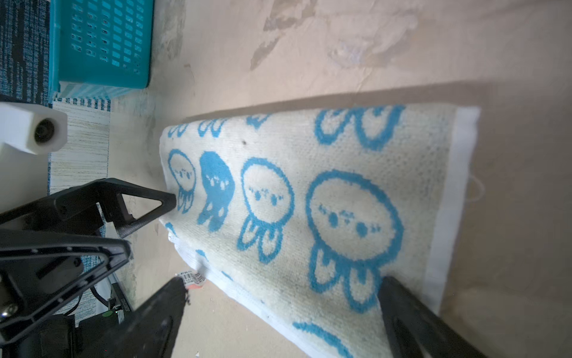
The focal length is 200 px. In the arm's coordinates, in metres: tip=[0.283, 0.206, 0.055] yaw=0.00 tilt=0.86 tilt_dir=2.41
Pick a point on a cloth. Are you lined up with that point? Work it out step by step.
Cloth: pixel (320, 199)
Spot straight below the gripper: (315, 271)
Gap right in the image: about 0.006 m
Gap up in the image: about 0.039 m
Image right, in the arm's axes = (cos(yaw), sin(yaw)) = (cos(0.00), sin(0.00)) = (1.000, 0.000)
Image up, in the arm's axes = (-sin(yaw), cos(yaw)) = (0.000, 1.000)
Move = gap right * image right + gap up * image up = 0.006 * (1.000, 0.000) + 0.039 * (0.000, 1.000) = (0.006, 0.039) m
New position = tip + move = (0.283, 0.206) + (0.006, 0.039) = (0.289, 0.245) m
Length of the move = sqrt(0.006^2 + 0.039^2) = 0.039 m
Lined up (within 0.02 m)? 0.039 >= 0.02, so no
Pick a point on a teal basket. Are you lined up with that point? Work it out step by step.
Teal basket: pixel (100, 31)
Spot straight below the gripper: (315, 271)
Gap right in the image: about -0.283 m
Gap up in the image: about 0.240 m
Image right, in the arm's axes = (cos(yaw), sin(yaw)) = (cos(0.00), sin(0.00)) = (1.000, 0.000)
Image up, in the arm's axes = (-sin(yaw), cos(yaw)) = (0.000, 1.000)
Move = gap right * image right + gap up * image up = -0.283 * (1.000, 0.000) + 0.240 * (0.000, 1.000) = (-0.283, 0.240) m
New position = tip + move = (0.283, 0.206) + (-0.283, 0.240) = (0.000, 0.446) m
Length of the move = sqrt((-0.283)^2 + 0.240^2) = 0.371 m
Lined up (within 0.02 m)? 0.371 >= 0.02, so no
